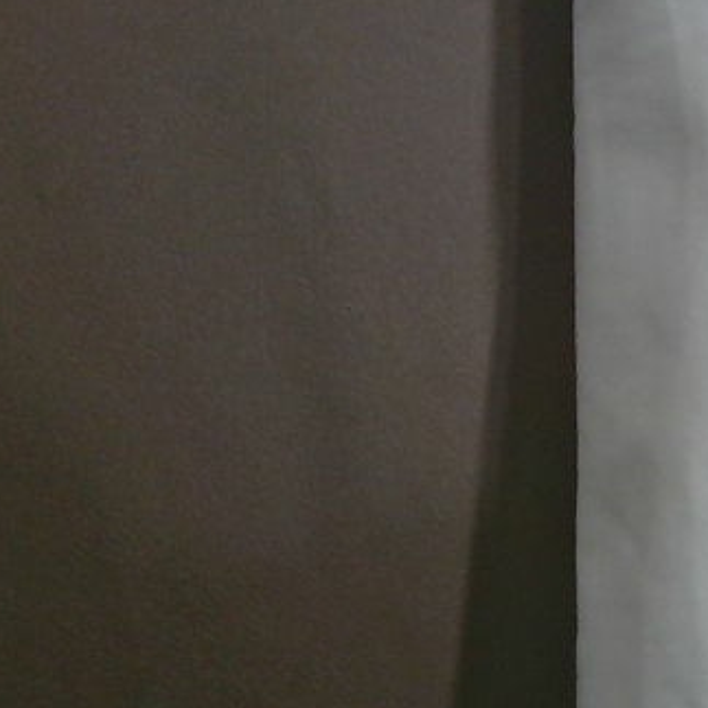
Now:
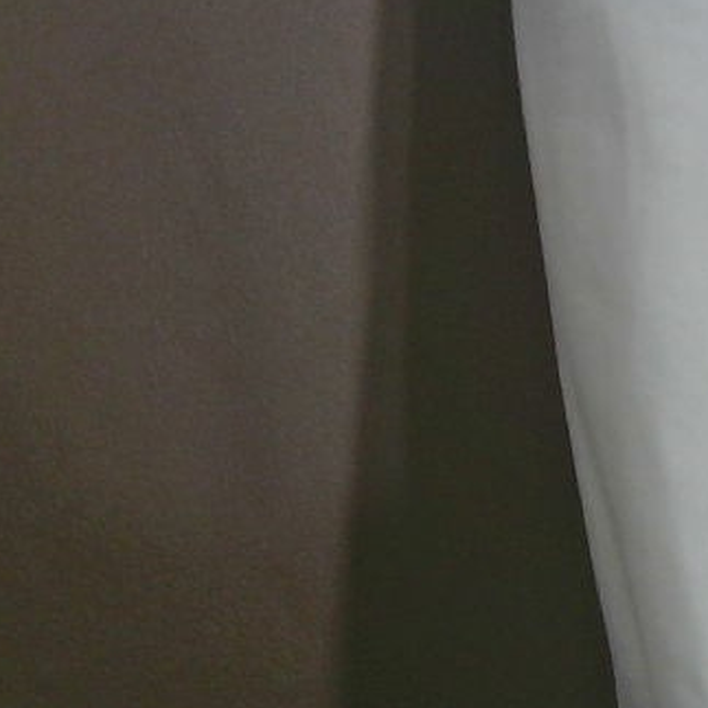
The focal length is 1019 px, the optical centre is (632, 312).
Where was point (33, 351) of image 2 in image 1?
[138, 389]
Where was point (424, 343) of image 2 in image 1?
[531, 380]
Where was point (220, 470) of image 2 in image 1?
[325, 513]
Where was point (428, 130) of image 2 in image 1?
[535, 157]
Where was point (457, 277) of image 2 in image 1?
[564, 311]
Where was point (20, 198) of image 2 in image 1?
[126, 229]
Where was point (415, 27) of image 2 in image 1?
[522, 51]
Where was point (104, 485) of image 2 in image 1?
[208, 529]
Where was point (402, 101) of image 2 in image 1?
[509, 128]
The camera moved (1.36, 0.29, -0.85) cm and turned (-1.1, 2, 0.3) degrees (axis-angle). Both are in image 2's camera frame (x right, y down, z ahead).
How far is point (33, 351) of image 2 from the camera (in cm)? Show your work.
Match in image 1: (138, 389)
Lens distortion: small
With the camera's turn undone = (138, 389) rotated by (1.1, -2, -0.3) degrees = (94, 373)
Shift in x = 94 - 33 = 61 px
Pixels from centre = 94 - 632 = -538 px
Depth = (focal length · move right - pixels from centre · move ahead) / shift = (1019 · 1.36 - (-538) · (-0.85)) / 61 = (1385.84 - 457.3) / 61 = 928.54 / 61 = 15.2 cm
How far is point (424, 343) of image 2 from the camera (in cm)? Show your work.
Match in image 1: (531, 380)
Lens distortion: small
With the camera's turn undone = (531, 380) rotated by (1.1, -2, -0.3) degrees = (495, 361)
Shift in x = 495 - 424 = 71 px
Pixels from centre = 495 - 632 = -137 px
Depth = (focal length · move right - pixels from centre · move ahead) / shift = (1019 · 1.36 - (-137) · (-0.85)) / 71 = (1385.84 - 116.45) / 71 = 1269.39 / 71 = 17.9 cm
